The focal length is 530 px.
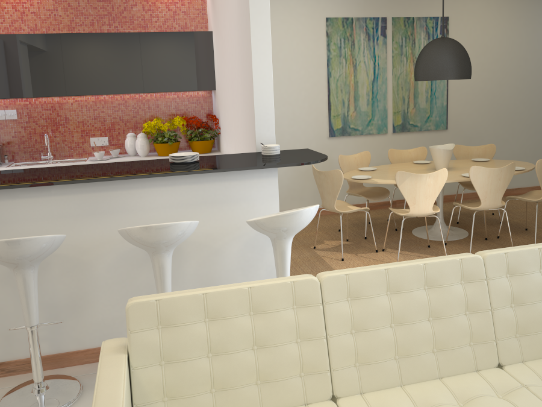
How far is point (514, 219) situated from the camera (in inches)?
254

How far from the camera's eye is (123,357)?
80.3 inches

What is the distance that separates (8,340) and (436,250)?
3906 millimetres

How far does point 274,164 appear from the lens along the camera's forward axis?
348 cm

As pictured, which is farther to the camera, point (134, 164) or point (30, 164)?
point (30, 164)

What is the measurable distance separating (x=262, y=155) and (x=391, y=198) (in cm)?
378

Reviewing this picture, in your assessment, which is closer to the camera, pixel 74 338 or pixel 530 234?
pixel 74 338

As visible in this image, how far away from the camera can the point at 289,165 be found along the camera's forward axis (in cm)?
348

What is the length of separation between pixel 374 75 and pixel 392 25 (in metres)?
0.69

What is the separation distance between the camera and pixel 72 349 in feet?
11.5

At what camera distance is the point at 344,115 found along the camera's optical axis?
686 centimetres

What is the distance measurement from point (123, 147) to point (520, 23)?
18.3 feet

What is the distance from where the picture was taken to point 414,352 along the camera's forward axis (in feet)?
7.59

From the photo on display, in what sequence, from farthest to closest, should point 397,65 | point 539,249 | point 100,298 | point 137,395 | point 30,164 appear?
point 397,65, point 30,164, point 100,298, point 539,249, point 137,395

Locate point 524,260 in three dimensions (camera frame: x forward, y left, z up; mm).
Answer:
(2460, -1173, -265)

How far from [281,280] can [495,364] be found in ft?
3.43

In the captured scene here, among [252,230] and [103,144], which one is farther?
[103,144]

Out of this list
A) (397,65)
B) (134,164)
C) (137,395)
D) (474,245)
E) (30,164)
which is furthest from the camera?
(397,65)

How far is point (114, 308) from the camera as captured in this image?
3511mm

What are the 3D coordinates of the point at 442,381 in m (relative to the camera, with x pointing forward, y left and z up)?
(2.30, -0.73, -0.76)

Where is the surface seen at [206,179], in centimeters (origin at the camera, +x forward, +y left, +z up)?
(348, 42, 16)

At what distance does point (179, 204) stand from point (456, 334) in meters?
1.88

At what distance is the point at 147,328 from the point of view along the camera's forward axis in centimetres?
210
